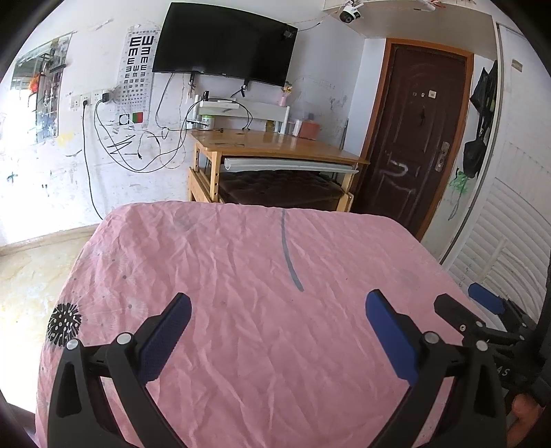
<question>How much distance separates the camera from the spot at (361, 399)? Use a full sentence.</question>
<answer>The camera is separated from the spot at (361, 399) by 4.8 inches.</answer>
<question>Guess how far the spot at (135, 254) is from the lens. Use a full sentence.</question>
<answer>From the look of it, the spot at (135, 254) is 8.0 inches from the camera.</answer>
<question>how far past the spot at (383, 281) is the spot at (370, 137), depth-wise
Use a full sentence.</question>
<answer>The spot at (370, 137) is more remote from the camera than the spot at (383, 281) by 58.4 inches.</answer>
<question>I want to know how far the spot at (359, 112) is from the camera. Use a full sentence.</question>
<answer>The distance from the camera to the spot at (359, 112) is 69.4 inches.</answer>
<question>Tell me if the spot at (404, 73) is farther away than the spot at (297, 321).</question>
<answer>Yep.</answer>
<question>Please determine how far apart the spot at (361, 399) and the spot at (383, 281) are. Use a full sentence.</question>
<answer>The spot at (361, 399) and the spot at (383, 281) sit about 6.8 inches from each other.</answer>
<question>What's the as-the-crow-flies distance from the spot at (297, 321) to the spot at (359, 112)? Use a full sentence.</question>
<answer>The spot at (297, 321) and the spot at (359, 112) are 87.2 inches apart.</answer>
